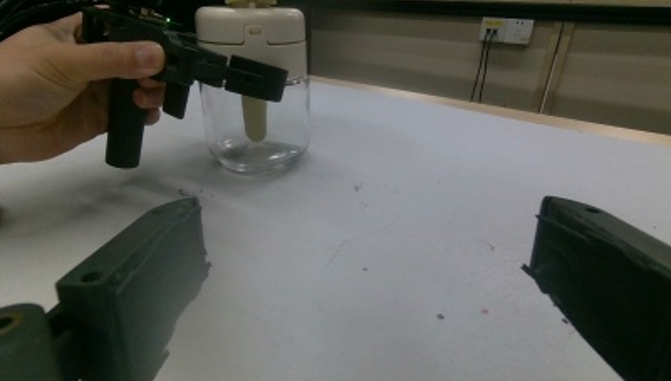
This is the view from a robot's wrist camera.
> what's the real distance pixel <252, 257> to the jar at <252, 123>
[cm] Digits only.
10.3
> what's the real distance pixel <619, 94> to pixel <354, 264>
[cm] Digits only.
145.2
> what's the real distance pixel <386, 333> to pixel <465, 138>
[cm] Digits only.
24.2
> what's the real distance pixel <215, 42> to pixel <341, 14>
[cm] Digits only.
151.6
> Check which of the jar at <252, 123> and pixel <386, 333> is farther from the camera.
jar at <252, 123>
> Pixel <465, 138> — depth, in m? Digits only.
0.352
